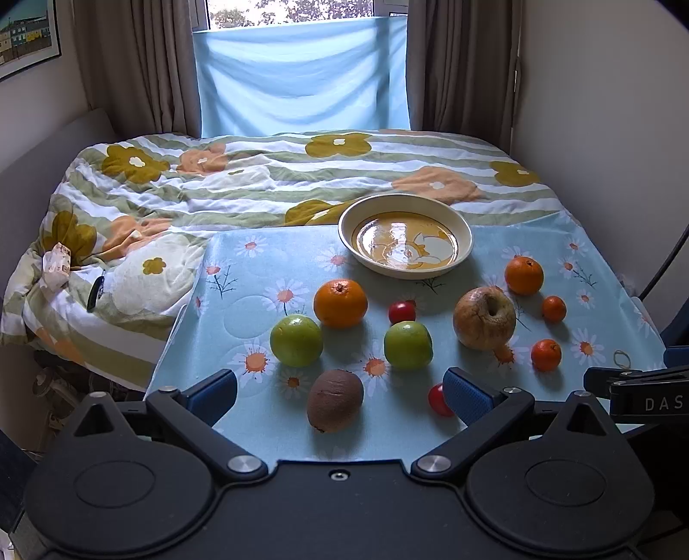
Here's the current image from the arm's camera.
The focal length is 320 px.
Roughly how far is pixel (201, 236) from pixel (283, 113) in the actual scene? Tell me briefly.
Approximately 41.4 inches.

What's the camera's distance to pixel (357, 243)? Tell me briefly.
I'd say 18.8 inches.

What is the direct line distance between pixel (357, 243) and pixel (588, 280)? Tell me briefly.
Somewhere around 15.7 inches.

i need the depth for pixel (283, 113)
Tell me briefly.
Estimated at 59.3 inches.

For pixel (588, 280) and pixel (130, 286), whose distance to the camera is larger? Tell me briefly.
Pixel (130, 286) is further away.

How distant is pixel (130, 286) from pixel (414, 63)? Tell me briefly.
Somewhere around 59.6 inches.

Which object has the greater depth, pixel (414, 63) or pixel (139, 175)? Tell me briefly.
Pixel (414, 63) sits farther back.

